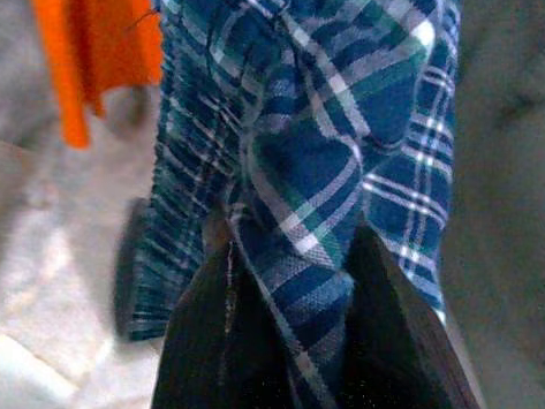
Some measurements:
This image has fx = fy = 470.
Query: Guess how far the blue checked cloth located at 323,89 is from the lens.
Result: 77 millimetres.
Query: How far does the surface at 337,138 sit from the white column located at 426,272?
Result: There isn't a white column in this view.
Query: Please report the distance between the lens and the surface at 277,310.
Result: 63 millimetres.
Query: the surface at 405,372 or the surface at 174,97 nearer to camera
Result: The surface at 405,372.
